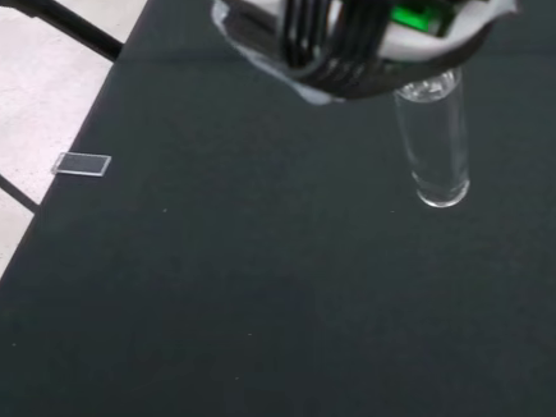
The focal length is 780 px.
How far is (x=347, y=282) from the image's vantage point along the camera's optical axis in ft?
1.574

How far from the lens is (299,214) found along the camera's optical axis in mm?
518

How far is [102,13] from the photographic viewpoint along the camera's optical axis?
178.0 cm

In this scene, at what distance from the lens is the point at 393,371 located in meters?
0.439

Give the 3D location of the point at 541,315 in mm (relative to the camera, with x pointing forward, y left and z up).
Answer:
(429, -146, -59)

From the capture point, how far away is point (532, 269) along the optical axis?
445 millimetres

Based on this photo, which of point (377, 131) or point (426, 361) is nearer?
point (426, 361)

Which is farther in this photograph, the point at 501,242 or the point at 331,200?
the point at 331,200

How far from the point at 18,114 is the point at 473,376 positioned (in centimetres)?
146.0

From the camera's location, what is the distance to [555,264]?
1.450 feet

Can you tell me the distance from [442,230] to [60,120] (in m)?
1.300

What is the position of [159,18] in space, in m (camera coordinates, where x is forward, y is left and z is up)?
(0.678, 0.102, 0.164)

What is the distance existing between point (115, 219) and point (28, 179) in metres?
1.073

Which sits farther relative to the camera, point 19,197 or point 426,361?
point 19,197

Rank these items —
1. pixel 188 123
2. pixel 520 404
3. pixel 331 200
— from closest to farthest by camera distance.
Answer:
pixel 520 404 → pixel 331 200 → pixel 188 123

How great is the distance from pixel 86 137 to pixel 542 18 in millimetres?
357

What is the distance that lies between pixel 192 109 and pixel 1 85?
1302 millimetres

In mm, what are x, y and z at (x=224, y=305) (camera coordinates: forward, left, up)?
(500, 34, -61)

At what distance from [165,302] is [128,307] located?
0.026m

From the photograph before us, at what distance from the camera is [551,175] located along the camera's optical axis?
1.555ft

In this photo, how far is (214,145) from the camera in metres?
0.578

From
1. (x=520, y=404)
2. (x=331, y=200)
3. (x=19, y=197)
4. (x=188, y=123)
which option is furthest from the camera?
(x=19, y=197)

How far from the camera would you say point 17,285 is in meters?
0.564
